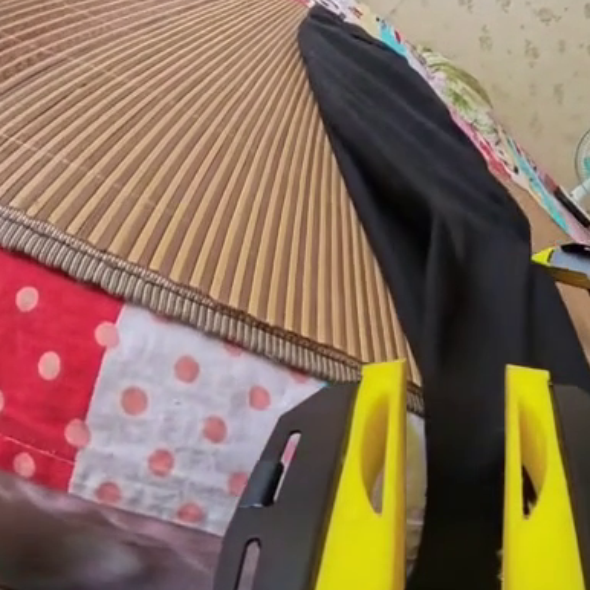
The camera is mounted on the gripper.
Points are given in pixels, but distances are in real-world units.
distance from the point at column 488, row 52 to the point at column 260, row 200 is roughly 65.1 inches
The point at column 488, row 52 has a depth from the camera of 57.2 inches.
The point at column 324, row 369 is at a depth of 7.5 inches.
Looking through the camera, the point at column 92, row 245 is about 6.6 inches away.
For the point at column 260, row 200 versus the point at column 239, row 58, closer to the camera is the point at column 260, row 200.
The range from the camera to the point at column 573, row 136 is 62.7 inches.
